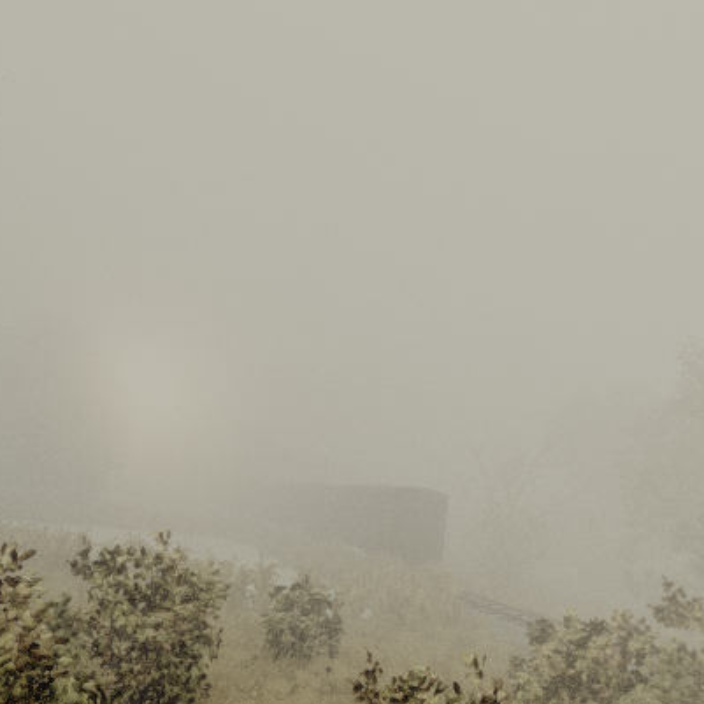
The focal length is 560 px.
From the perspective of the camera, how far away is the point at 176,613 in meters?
7.36

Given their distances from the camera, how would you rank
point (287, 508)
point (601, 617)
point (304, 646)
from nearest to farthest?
point (304, 646), point (601, 617), point (287, 508)

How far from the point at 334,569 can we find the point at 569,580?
27551mm

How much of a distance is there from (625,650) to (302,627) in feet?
21.4

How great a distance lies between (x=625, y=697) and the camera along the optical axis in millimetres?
7905

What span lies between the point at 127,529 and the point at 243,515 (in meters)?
21.2

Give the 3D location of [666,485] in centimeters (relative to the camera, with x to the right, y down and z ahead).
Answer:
(1438, 630, 2549)

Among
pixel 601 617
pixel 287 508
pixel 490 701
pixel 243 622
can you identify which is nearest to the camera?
pixel 490 701

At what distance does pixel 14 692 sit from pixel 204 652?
11.3ft

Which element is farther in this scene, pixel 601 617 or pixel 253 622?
pixel 601 617

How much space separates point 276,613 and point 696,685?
7.99 metres

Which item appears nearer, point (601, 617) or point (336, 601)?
point (336, 601)

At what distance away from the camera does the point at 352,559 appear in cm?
2889

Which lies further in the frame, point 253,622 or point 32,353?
point 32,353

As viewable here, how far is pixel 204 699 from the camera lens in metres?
9.08
